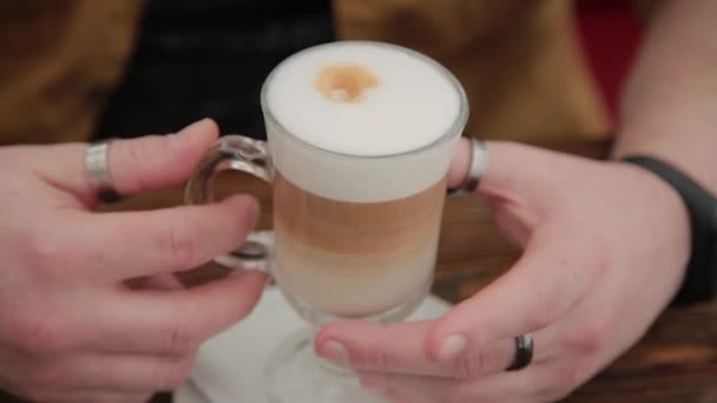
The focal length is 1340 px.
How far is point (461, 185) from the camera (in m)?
0.531
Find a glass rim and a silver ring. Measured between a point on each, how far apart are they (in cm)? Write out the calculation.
Glass rim: pixel (416, 54), depth ≈ 49.3 cm
Silver ring: pixel (100, 171), depth ≈ 49.6 cm
Offset in the image plane ≈ 12.4 cm
Depth offset = 49.6 − 49.3 = 0.3 cm
Distance = √(offset in the image plane² + depth offset²) = √(12.4² + 0.3²) = 12.4 cm
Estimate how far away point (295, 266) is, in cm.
49.6
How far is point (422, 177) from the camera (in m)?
0.462
